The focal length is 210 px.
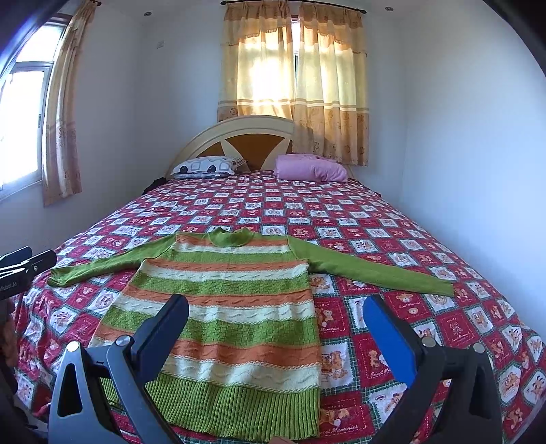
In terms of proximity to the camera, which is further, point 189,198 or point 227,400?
point 189,198

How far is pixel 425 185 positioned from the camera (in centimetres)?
159.9

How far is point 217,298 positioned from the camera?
1.236ft

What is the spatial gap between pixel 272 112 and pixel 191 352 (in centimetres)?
201.1

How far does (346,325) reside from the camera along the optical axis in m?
0.317

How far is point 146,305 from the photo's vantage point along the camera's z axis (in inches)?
13.59

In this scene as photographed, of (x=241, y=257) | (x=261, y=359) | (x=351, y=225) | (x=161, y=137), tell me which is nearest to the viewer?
(x=261, y=359)

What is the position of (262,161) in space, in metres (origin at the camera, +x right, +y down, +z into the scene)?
(-0.119, -0.700, 1.909)

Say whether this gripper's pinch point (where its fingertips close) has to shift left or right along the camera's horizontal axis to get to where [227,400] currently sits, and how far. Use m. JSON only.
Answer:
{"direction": "left", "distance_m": 0.063}

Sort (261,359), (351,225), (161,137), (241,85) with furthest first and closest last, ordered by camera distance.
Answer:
(161,137) → (241,85) → (351,225) → (261,359)

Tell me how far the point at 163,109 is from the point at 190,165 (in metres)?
0.891

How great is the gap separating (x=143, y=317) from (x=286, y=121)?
6.256ft

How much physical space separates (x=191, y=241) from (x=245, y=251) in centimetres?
18.0

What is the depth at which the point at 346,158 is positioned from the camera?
184.2cm

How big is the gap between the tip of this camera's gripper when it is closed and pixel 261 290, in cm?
27.8

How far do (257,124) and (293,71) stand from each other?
0.659 metres

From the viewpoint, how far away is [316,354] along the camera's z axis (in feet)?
0.870

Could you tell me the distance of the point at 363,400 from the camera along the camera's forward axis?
0.658ft

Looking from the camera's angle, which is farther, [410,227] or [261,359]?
[410,227]

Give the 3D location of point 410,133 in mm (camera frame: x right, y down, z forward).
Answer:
(1443, -1089, 1711)

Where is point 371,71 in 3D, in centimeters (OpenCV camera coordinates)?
(101.0, -172.7, 152.9)

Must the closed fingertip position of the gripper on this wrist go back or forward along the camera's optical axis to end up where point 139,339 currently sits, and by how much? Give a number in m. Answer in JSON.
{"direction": "back", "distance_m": 0.065}

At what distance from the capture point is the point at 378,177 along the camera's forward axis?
1.997m

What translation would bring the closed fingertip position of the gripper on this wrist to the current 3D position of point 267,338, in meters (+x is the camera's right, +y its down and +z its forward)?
(-0.013, 0.118, 0.157)

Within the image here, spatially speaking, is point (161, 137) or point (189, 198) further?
point (161, 137)

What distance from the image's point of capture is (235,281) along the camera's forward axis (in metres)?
0.426

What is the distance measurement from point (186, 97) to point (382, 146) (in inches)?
83.46
